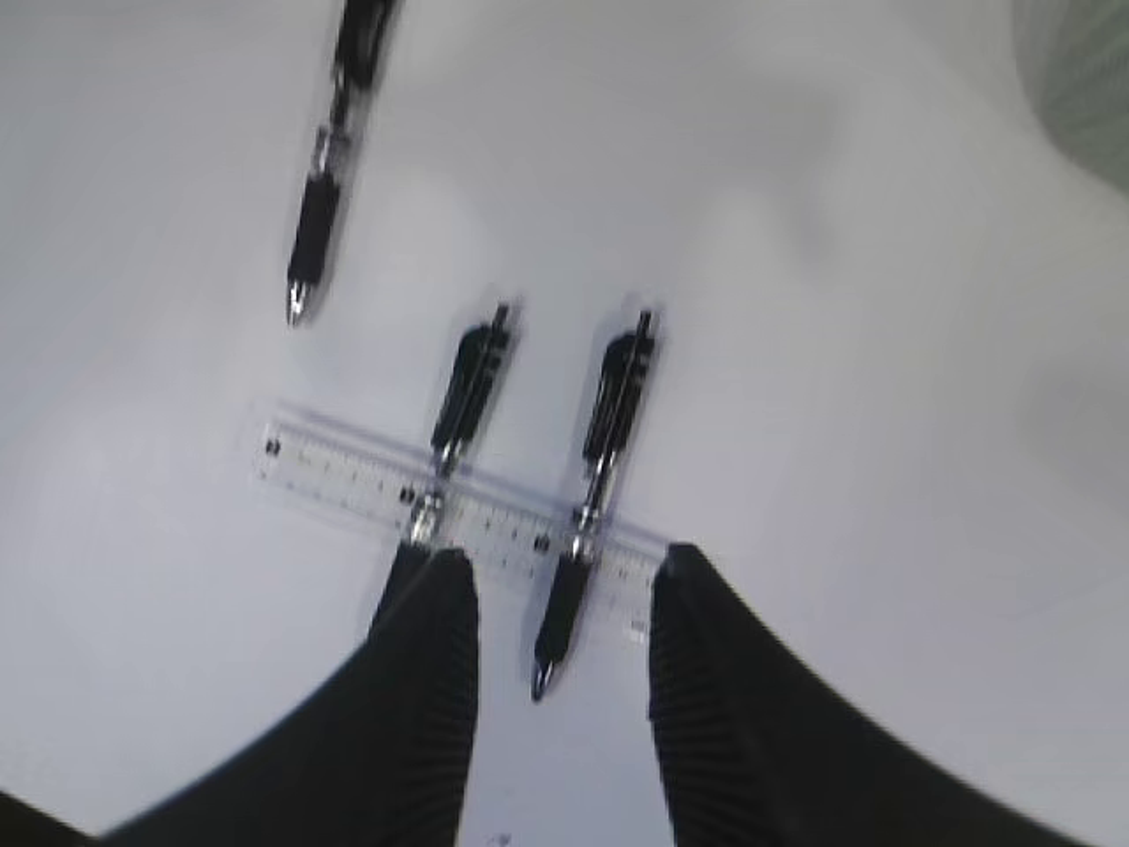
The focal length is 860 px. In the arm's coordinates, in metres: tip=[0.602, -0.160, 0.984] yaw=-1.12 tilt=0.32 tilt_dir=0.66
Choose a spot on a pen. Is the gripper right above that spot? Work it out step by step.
Pen: at (591, 503)
Where the gripper would land: (586, 399)
Gap right in the image: about 0.003 m
Gap up in the image: about -0.036 m
Image right, in the arm's axes = (cos(yaw), sin(yaw)) = (cos(-1.12), sin(-1.12)) = (0.436, -0.900)
Image up, in the arm's axes = (-sin(yaw), cos(yaw)) = (0.900, 0.436)
Move = gap right * image right + gap up * image up = 0.003 * (0.436, -0.900) + (-0.036) * (0.900, 0.436) = (-0.031, -0.018) m
New position = tip + move = (0.602, -0.160) + (-0.031, -0.018) = (0.571, -0.178) m
Distance to move = sqrt((-0.031)^2 + (-0.018)^2) = 0.036 m
Lined up (within 0.02 m)? 0.036 >= 0.02, so no
